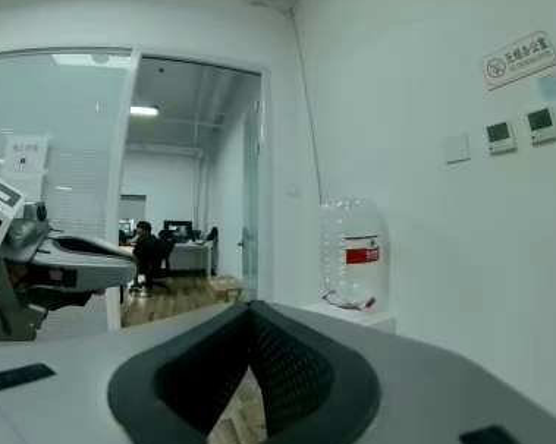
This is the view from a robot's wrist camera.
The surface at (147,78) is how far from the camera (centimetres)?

283.7 cm

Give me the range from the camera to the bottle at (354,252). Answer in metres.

0.838 m

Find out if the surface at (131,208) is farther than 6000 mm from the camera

no

